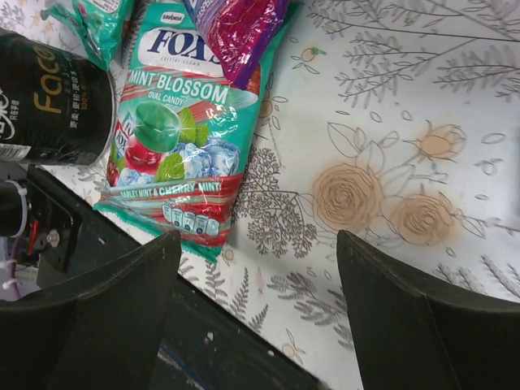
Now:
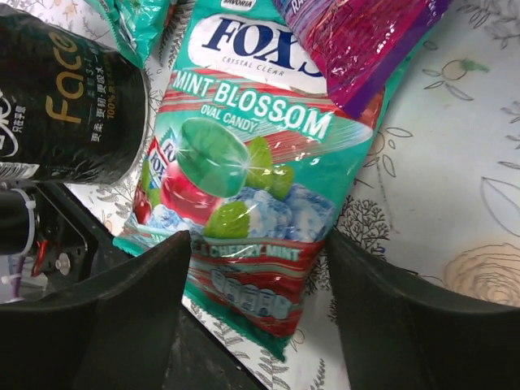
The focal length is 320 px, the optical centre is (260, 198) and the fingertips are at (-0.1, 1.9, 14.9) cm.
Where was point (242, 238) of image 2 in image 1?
[180, 179]
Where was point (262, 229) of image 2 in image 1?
[193, 171]
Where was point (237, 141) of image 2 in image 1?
[172, 113]
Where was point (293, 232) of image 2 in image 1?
[214, 170]
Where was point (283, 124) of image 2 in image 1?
[199, 97]
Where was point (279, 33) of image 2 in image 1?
[197, 37]
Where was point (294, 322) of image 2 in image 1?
[223, 237]
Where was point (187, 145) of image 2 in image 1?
[140, 121]
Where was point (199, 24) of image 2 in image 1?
[144, 35]
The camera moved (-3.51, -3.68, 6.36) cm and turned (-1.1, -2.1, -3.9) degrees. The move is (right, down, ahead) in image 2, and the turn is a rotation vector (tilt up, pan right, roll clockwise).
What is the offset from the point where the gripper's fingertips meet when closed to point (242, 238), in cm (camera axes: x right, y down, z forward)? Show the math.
In image 1: (180, 179)
Lens distortion: small
Corrected for the turn = (180, 179) rotated by (1.1, 2.1, 3.9) degrees = (194, 168)
Parallax in y = 168 - 238 = -70 px
Pixels from centre = 168 - 198 = -30 px
Depth = (focal length · move down - pixels from centre · move ahead) / parallax = (320 · (-3.68) - (-30) · 6.36) / (-70) = (-1177.6 - (-190.8)) / (-70) = -986.8 / (-70) = 14.1 cm
Right of the camera = (x - centre x) · depth / focal length = (242 - 260) · 14.1 / 320 = -0.8 cm
Down from the camera = (y - centre y) · depth / focal length = (238 - 198) · 14.1 / 320 = 1.8 cm
Offset = (right, down, depth) - fingertips = (-0.8, 1.8, 14.1) - (-0.1, 1.9, 14.9) = (-0.7, -0.1, -0.8) cm
Is that point where the fingertips would close? yes
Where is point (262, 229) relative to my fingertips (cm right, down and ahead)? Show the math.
In image 1: (193, 171)
Lens distortion: small
Corrected for the turn = (193, 171) rotated by (1.1, 2.1, 3.9) degrees = (207, 161)
Parallax in y = 161 - 229 = -68 px
Pixels from centre = 161 - 198 = -37 px
Depth = (focal length · move down - pixels from centre · move ahead) / parallax = (320 · (-3.68) - (-37) · 6.36) / (-68) = (-1177.6 - (-235.32)) / (-68) = -942.28 / (-68) = 13.9 cm
Right of the camera = (x - centre x) · depth / focal length = (262 - 260) · 13.9 / 320 = 0.1 cm
Down from the camera = (y - centre y) · depth / focal length = (229 - 198) · 13.9 / 320 = 1.3 cm
Offset = (right, down, depth) - fingertips = (0.1, 1.3, 13.9) - (-0.1, 1.9, 14.9) = (0.2, -0.6, -1.0) cm
Is that point where the fingertips would close? maybe
